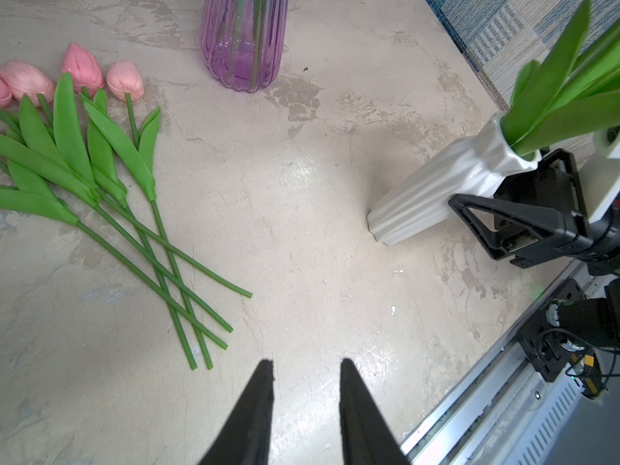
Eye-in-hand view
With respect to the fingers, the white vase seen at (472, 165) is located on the right.
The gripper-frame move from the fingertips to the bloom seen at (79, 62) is 9.2 in to the left, 4.2 in up and 9.7 in forward.
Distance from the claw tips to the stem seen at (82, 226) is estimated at 10.2 in.
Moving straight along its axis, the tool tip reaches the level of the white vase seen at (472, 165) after 6.2 in.
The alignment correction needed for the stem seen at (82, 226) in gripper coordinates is 8.2 in to the left and 0.9 in down.
